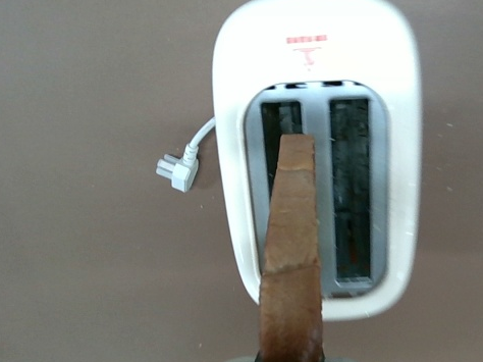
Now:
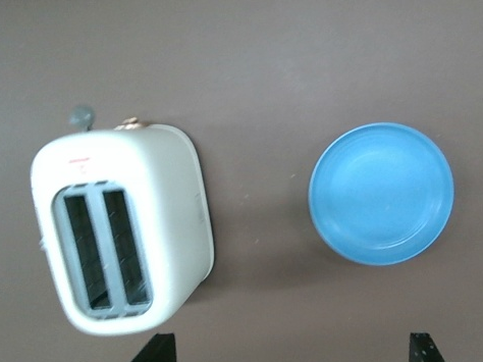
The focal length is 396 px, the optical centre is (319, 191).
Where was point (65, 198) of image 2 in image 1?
[263, 106]
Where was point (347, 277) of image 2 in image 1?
out of view
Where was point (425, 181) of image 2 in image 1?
out of view
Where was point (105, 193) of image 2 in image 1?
[333, 102]
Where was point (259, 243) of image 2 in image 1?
[452, 191]
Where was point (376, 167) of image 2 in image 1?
out of view
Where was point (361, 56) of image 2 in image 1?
out of view
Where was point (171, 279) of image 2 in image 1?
[411, 250]
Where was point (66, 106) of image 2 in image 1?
out of view
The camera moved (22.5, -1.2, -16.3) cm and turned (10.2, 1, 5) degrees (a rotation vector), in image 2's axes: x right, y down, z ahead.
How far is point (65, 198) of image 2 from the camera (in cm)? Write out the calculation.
Match in image 1: (263, 106)
Lens distortion: small
With the camera's turn undone = (263, 106) rotated by (-10.2, -1, -5) degrees = (253, 183)
Shift in x = 253 − 65 = 188 px
Pixels from centre = 253 − 319 = -66 px
Depth = (focal length × move right − pixels from centre × move ahead) / shift = (396 × 22.5 − (-66) × (-16.3)) / 188 = (8910 − 1075.8) / 188 = 7834.2 / 188 = 41.7 cm
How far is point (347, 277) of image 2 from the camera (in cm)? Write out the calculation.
Match in image 1: out of view, so can't triangulate
Estimated depth ≈ 58.9 cm
